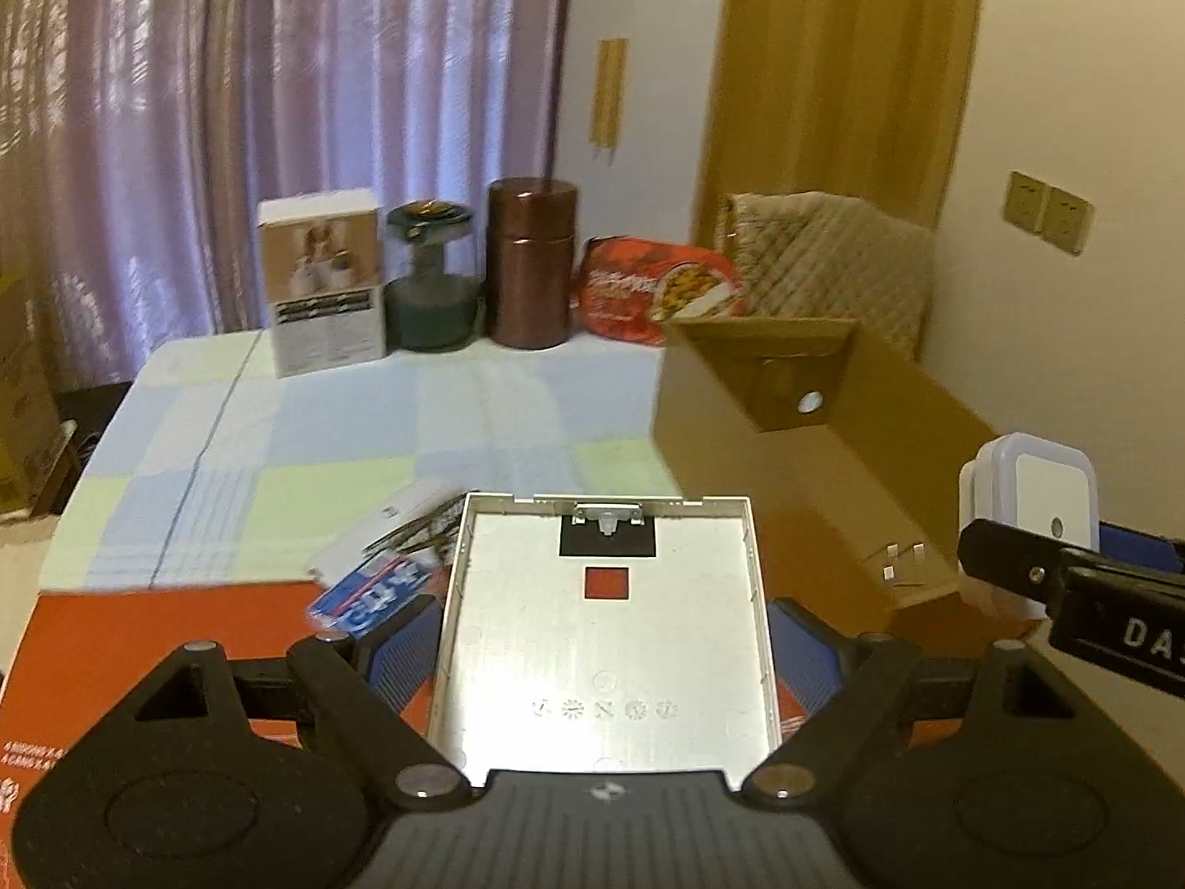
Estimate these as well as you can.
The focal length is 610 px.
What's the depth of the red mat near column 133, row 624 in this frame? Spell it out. Three hundred forty-two millimetres.
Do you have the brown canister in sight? Yes.
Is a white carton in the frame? Yes.
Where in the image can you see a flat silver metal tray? column 602, row 634
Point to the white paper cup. No white paper cup in view.
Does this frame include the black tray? No.
